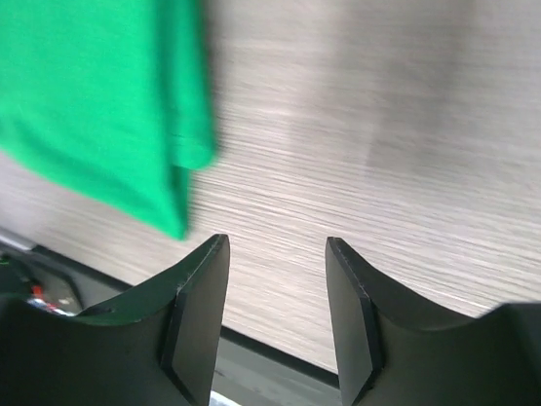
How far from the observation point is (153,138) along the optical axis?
0.208 m

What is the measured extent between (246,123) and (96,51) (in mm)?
83

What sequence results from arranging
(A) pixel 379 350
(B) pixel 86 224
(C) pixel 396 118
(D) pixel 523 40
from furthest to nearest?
(B) pixel 86 224 → (C) pixel 396 118 → (D) pixel 523 40 → (A) pixel 379 350

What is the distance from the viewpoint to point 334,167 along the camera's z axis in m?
0.178

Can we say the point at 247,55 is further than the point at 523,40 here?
Yes

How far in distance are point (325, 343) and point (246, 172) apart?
13.6cm

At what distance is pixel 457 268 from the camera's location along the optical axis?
6.91 inches

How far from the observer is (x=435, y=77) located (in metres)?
0.134

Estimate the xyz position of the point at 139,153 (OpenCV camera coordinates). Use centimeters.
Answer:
(-7.5, -2.9, 22.2)

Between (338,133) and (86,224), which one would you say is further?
(86,224)

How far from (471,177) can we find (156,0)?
0.493 feet

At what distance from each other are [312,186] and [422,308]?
117 millimetres

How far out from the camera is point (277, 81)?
16.7 centimetres

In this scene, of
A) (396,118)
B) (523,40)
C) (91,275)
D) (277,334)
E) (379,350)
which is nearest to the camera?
(379,350)

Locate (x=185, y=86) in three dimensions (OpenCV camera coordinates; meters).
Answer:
(-0.041, -0.057, 0.184)

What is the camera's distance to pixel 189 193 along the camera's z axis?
0.793ft

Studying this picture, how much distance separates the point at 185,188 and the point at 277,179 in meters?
0.068

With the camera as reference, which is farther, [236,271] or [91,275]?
[91,275]

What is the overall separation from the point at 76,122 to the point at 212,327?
6.86 inches

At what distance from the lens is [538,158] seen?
0.434 ft

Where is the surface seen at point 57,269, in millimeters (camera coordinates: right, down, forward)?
(-232, 72, 423)

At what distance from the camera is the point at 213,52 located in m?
0.174

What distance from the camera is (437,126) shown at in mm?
144
